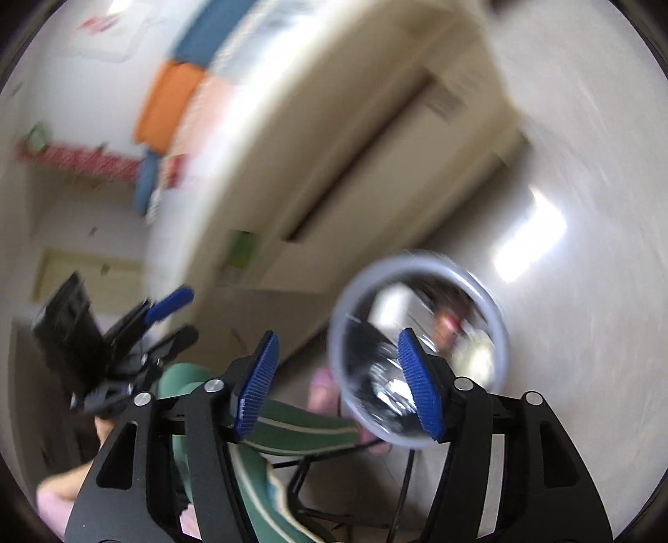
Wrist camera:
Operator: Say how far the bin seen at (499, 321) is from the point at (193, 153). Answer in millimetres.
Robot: Approx. 511 millimeters.
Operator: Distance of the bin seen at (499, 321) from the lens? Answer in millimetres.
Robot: Approx. 213 millimeters.
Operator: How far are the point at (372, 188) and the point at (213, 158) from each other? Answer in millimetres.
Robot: Approx. 230 millimeters.
